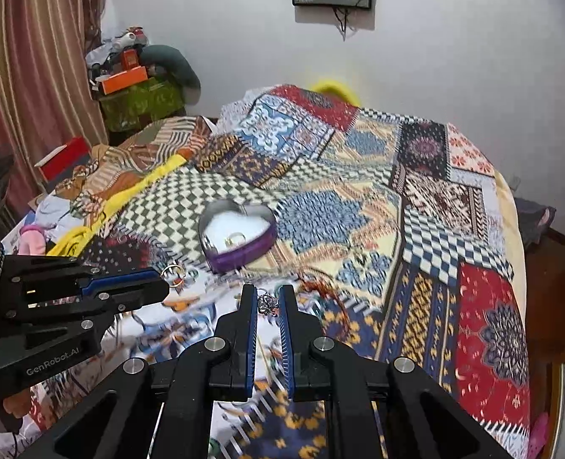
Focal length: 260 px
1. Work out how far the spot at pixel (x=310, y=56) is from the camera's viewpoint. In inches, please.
46.5 in
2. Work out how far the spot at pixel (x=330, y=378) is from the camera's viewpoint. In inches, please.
2.7 in
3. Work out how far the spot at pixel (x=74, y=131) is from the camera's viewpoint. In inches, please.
50.1 in
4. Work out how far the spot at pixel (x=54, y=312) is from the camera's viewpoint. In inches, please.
3.6 in
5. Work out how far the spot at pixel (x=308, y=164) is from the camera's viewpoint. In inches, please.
21.6 in
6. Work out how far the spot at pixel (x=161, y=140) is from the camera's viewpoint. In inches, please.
39.6 in
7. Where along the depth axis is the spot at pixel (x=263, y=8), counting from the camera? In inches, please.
41.2 in
